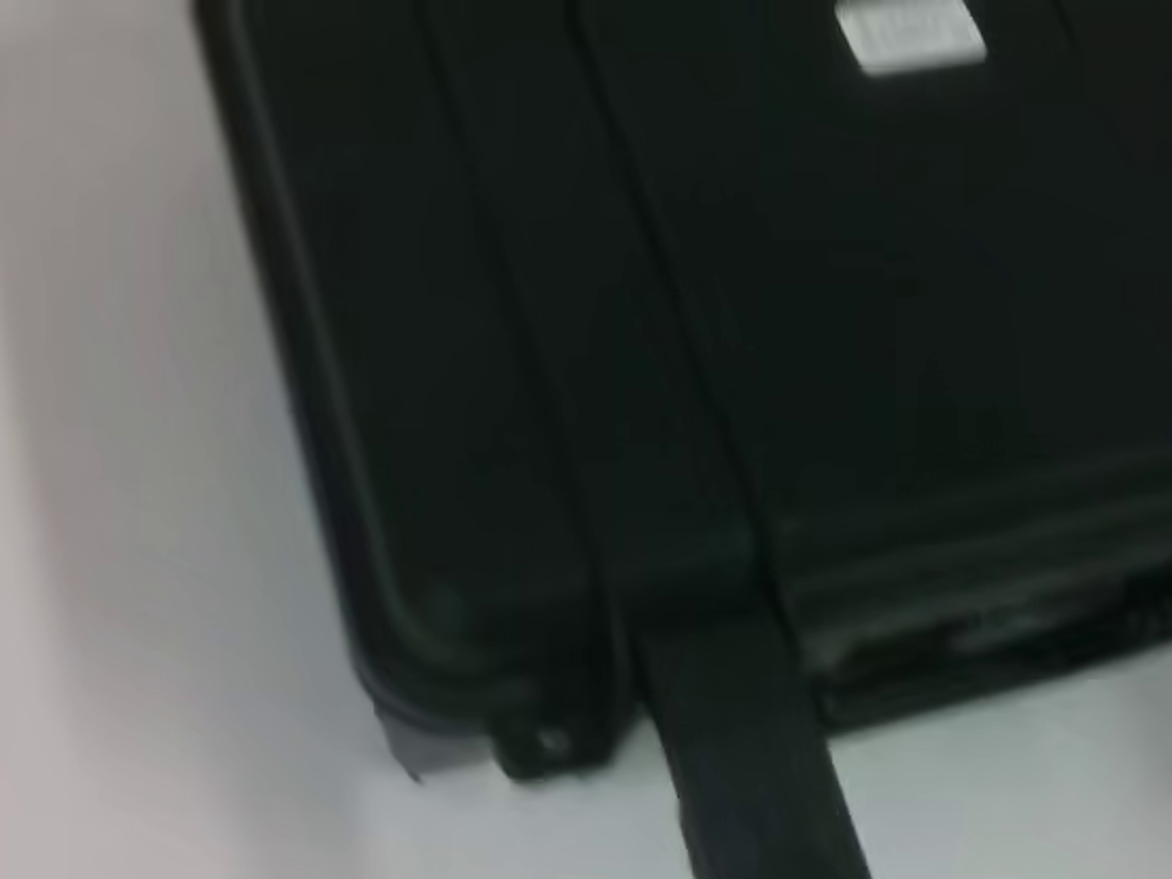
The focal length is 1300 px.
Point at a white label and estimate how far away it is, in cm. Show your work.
Pixel: (897, 37)
Opposite edges: (848, 38), (981, 38)
Span in the image = 981 - 848 = 133 px
True span ≈ 2.8 cm
Depth = focal length × true span / span in the image = 1300 × 2.8 / 133 = 27.4 cm
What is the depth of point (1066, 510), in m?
0.237
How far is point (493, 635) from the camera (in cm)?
21.2
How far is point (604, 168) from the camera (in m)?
0.245
